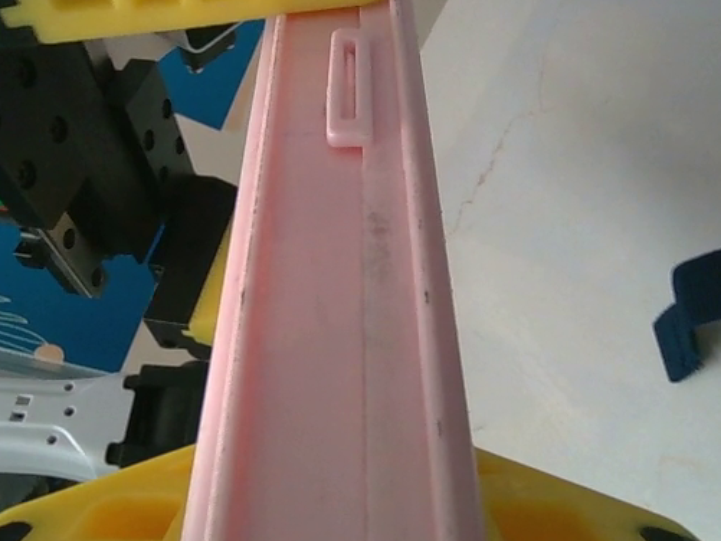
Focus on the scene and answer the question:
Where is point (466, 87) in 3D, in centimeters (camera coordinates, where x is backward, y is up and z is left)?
(-42.5, 13.7, -7.9)

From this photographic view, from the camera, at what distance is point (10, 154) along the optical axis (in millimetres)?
117

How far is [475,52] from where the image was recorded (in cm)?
43.1

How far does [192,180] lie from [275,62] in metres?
0.127

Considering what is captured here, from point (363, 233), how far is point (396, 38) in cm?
4.1

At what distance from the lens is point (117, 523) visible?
6.9 centimetres

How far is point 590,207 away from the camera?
0.283m

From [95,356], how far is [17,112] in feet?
2.074

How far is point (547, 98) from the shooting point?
1.111ft

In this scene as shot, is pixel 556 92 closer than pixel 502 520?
No

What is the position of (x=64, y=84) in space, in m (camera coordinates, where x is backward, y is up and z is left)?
(-0.132, 0.046, 0.073)

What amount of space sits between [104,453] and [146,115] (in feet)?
0.783

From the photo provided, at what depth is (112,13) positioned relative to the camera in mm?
88

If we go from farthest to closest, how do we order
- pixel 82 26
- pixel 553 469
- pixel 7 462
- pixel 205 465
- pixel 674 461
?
pixel 7 462 → pixel 553 469 → pixel 674 461 → pixel 82 26 → pixel 205 465

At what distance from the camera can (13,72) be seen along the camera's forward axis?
11.4 cm

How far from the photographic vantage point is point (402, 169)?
75mm

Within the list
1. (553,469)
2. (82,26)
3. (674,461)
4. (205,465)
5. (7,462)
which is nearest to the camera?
(205,465)

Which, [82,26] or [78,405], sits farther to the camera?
[78,405]

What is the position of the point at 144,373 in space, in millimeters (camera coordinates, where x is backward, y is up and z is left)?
(-360, -67, 141)

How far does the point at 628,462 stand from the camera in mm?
225

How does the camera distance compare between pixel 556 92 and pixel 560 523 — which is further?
pixel 556 92

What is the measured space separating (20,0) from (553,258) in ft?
0.858
